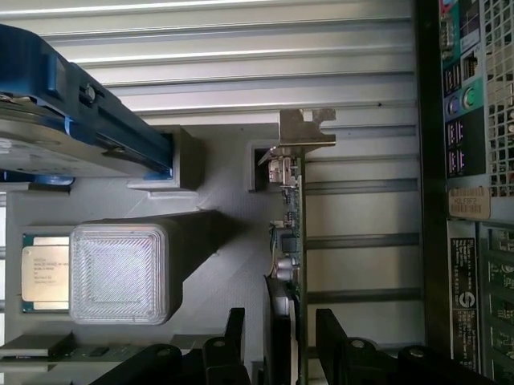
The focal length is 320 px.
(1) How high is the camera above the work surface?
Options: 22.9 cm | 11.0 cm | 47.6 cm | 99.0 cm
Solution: 22.9 cm
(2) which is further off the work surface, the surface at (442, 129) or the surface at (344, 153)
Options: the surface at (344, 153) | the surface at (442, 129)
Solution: the surface at (442, 129)
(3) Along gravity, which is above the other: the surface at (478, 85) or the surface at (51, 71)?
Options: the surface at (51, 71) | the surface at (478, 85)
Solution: the surface at (51, 71)
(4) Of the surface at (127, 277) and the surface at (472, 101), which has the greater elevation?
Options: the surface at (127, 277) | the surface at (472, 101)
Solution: the surface at (127, 277)
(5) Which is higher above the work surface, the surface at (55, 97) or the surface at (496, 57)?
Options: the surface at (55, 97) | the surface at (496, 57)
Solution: the surface at (55, 97)
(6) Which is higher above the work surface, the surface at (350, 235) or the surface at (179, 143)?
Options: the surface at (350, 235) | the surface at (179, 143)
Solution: the surface at (179, 143)
